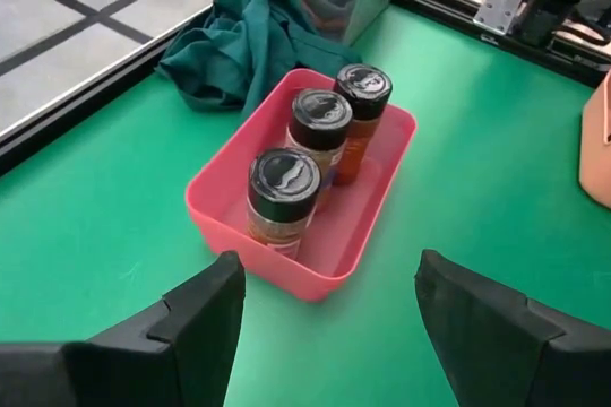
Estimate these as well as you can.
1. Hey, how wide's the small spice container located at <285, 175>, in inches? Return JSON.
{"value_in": 1.6}
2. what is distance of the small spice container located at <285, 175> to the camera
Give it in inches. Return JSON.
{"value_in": 8.6}
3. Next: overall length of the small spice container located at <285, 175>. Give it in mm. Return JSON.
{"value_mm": 65}
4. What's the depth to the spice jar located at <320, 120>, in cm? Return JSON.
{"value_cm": 25.0}
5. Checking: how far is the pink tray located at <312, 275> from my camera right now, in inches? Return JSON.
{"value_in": 9.2}
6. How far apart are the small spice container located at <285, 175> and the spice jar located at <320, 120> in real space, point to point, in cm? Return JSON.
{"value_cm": 5.5}
